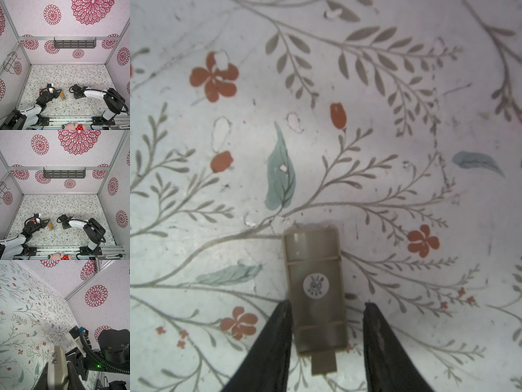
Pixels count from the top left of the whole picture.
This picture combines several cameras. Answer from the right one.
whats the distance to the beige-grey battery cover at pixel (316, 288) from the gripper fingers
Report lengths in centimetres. 1.1
